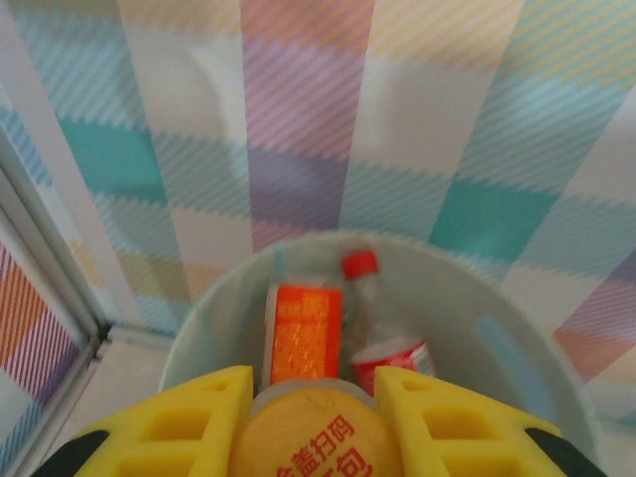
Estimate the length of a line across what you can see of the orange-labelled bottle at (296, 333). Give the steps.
Actual size ~ 5.4 cm
Opposite edges: (265, 332), (341, 336)
Size in pixels = sqrt((341 - 265)**2 + (336 - 332)**2) = 76 px
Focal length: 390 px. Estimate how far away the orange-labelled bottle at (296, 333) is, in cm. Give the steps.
Depth = focal length * actual size / size in pixels = 390 * 5.4 / 76 = 27.7 cm
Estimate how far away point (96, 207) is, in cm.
41.8
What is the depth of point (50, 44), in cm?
29.6
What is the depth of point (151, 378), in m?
0.530
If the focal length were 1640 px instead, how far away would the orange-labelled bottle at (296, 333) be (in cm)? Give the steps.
Depth = focal length * actual size / size in pixels = 1640 * 5.4 / 76 = 116.5 cm
